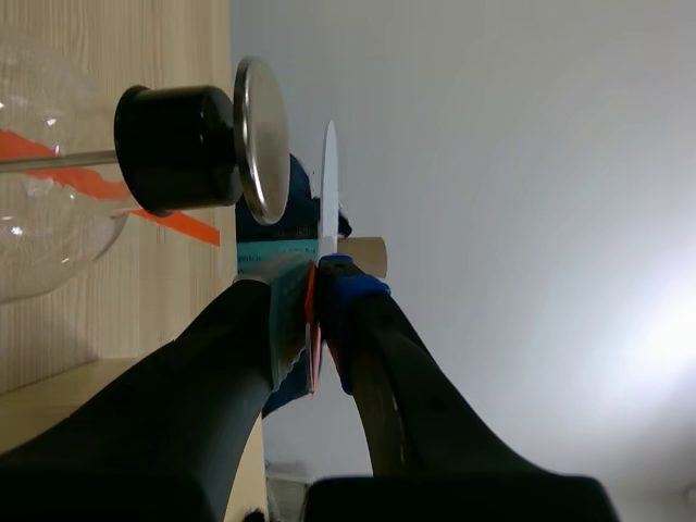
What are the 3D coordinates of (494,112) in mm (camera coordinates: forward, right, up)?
(1030, 339, 356)

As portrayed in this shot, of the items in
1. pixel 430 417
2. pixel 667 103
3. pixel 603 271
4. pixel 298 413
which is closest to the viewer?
pixel 430 417

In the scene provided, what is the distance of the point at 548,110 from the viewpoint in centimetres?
102.9

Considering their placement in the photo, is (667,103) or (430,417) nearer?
(430,417)

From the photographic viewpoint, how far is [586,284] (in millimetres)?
1356

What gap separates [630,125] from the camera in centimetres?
105.3

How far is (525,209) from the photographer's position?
1186 millimetres

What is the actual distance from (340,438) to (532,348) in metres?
0.926

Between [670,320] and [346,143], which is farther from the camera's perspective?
[670,320]

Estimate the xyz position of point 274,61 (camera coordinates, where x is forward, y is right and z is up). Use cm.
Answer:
(95.0, -18.0, 44.3)

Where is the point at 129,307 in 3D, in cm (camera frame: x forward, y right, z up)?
(32.2, -17.2, -3.7)

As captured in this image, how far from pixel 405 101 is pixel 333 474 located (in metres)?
1.816

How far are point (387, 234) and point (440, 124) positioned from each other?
341 mm

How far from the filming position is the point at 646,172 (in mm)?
1127

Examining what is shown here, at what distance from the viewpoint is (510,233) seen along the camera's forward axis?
123.4 cm

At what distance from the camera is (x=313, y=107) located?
101.1 cm

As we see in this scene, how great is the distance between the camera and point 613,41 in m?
0.947

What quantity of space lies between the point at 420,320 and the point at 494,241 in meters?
0.377

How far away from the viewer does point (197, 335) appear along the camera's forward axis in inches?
3.13

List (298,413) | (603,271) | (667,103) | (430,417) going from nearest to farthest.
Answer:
(430,417) < (667,103) < (603,271) < (298,413)

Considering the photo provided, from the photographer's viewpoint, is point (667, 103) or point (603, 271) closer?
point (667, 103)

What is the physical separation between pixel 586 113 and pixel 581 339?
33.20 inches

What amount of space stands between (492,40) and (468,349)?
1024mm
